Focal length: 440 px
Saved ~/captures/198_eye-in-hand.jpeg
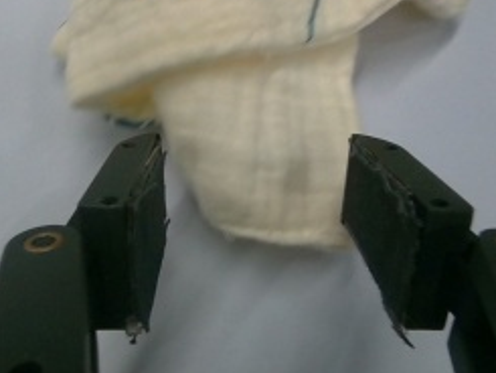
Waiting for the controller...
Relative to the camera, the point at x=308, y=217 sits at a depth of 10.0 centimetres.
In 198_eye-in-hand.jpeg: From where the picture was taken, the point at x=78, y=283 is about 6.3 centimetres away.
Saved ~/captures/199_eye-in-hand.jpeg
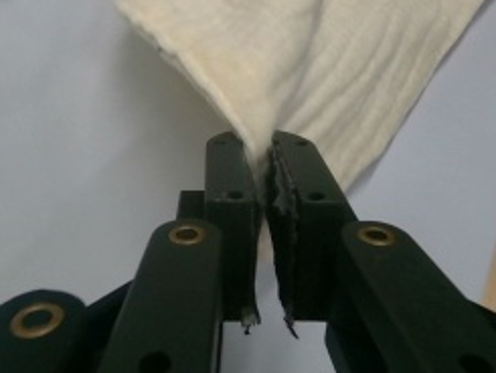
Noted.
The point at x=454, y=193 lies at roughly 17.5 centimetres from the camera.
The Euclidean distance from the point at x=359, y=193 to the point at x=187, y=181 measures 6.3 centimetres.
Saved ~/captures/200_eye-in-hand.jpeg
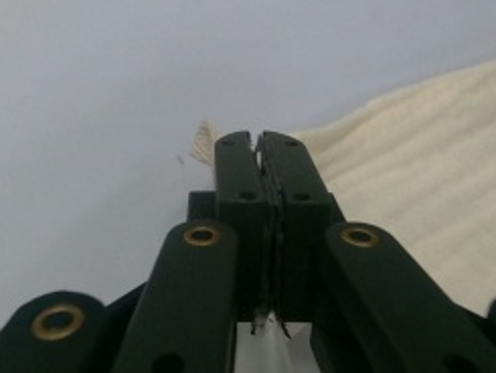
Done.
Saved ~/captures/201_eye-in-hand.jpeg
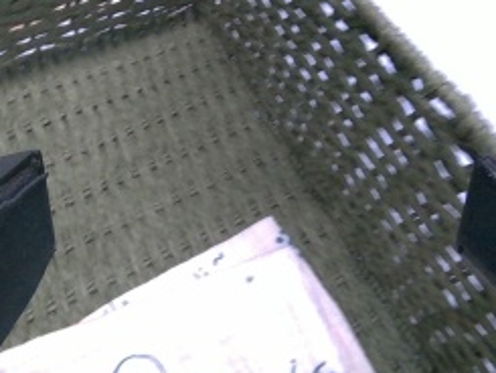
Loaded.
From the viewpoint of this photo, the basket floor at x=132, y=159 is 25.0 centimetres away.
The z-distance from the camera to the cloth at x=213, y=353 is 18.5 centimetres.
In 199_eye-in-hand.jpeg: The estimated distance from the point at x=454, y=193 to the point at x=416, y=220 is 2.5 centimetres.
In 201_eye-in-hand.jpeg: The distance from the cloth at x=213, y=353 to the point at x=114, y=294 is 6.1 centimetres.
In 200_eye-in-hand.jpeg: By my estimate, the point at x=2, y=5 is 18.0 centimetres from the camera.
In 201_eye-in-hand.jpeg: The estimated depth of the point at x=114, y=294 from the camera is 21.4 centimetres.
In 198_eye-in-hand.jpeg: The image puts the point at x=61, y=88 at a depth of 13.6 centimetres.
